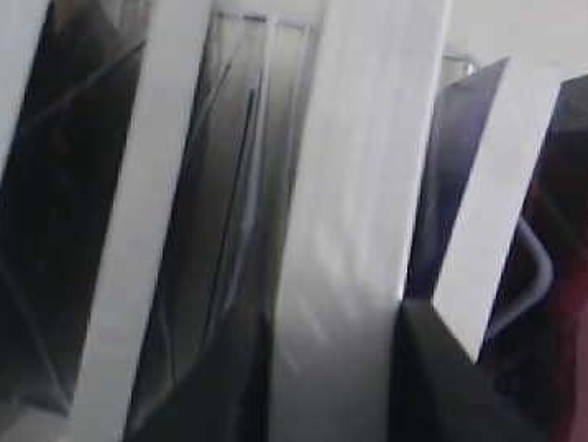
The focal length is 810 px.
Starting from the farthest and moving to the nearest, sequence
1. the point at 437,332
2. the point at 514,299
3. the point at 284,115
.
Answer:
1. the point at 284,115
2. the point at 514,299
3. the point at 437,332

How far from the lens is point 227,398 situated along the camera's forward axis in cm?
8.5

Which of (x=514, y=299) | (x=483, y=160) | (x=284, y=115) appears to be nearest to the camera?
(x=483, y=160)

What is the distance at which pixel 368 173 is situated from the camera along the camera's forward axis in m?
0.10

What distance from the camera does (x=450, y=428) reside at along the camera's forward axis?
7.8cm

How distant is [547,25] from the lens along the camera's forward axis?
1.258ft

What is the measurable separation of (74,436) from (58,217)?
0.07 metres

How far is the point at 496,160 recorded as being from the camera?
0.16 m

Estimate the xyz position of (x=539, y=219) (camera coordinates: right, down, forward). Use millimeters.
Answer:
(67, 0, 219)

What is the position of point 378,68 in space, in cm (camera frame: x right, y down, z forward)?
(1.1, -2.0, 10.6)

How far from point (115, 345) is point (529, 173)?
0.287ft

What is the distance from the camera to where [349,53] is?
106 millimetres

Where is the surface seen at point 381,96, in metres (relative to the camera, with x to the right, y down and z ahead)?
(0.012, -0.016, 0.105)

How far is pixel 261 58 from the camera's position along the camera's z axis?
1.211ft

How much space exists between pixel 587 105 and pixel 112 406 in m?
0.13

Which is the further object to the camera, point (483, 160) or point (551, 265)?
point (551, 265)

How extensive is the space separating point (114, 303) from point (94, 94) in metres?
0.08

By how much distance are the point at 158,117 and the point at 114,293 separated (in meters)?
0.03

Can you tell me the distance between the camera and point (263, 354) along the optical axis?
0.10 meters

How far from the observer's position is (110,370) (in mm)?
156

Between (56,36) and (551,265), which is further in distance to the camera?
(551,265)

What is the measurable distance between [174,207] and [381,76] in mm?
68
